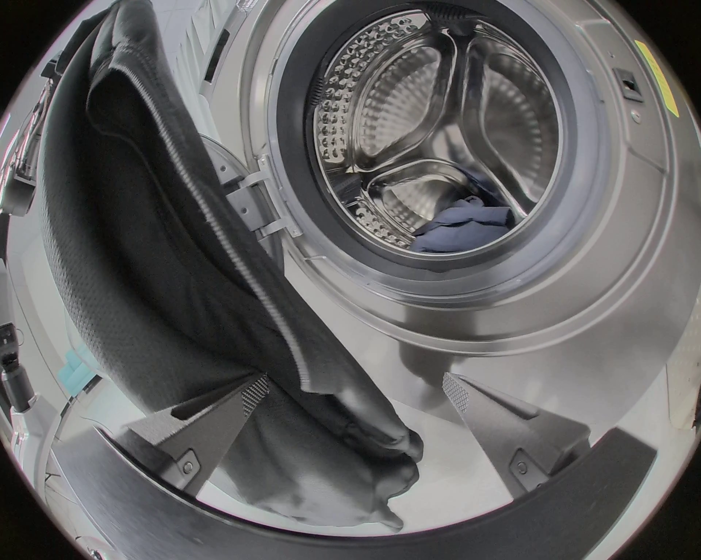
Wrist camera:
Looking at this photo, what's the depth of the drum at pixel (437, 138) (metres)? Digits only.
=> 0.305
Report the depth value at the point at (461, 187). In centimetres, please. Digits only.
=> 34.3
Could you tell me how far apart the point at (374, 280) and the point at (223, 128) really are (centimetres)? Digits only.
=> 37.1
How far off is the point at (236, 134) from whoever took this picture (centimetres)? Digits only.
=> 23.0
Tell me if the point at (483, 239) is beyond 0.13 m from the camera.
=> Yes.
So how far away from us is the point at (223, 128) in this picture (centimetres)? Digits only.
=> 24.0
